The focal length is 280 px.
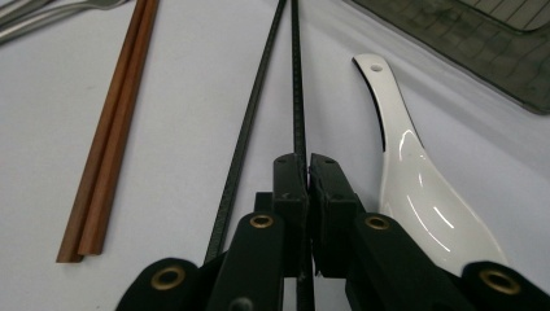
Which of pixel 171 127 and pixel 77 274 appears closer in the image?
pixel 77 274

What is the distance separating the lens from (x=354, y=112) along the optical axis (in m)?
0.148

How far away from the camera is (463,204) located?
12.1cm

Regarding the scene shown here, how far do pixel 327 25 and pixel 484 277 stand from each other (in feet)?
0.533

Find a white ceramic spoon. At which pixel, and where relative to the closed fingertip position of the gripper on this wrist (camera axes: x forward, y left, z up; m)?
(415, 188), offset (0.013, -0.054, -0.008)

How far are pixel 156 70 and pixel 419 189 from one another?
0.517ft

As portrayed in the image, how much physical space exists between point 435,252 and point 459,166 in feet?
0.191

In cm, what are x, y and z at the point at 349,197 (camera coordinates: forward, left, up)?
(7.3, -1.9, -1.1)

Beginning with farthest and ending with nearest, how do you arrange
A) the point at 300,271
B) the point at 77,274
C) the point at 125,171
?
the point at 125,171
the point at 77,274
the point at 300,271

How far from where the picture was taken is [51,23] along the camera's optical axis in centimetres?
19.3

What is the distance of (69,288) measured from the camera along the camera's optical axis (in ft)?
0.389

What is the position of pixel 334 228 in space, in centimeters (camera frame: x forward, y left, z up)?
(7.3, -1.5, -1.9)

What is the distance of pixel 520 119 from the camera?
0.481ft

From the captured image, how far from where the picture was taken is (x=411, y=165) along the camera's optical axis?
0.423ft

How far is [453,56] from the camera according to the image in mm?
159

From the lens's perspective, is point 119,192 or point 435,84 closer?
point 119,192

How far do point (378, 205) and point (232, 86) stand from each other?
9.9 centimetres

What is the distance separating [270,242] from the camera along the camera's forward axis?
6.2cm
